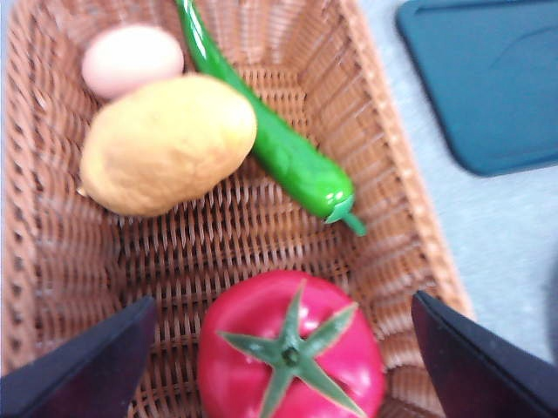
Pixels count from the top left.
Input: how far ahead along the gripper direction is the yellow fruit seen at (x=166, y=144)
(in cm) Round it. Answer in JSON.
Output: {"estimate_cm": 8}
Input: How far do I need to slide sideways to line up with the yellow fruit seen at (x=166, y=144) in cm? Round it. Answer in JSON. Use signs: + is right.
Output: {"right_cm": -6}
Input: What's the distance from the claw tips to the tomato seen at (x=292, y=357) in cm? Round it. Answer in JSON.
Output: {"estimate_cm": 4}
Input: Which vertical way does the arm shift, in its camera's picture, to aim straight at the yellow fruit seen at (x=166, y=144)? Answer in JSON.
Output: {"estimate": "up"}
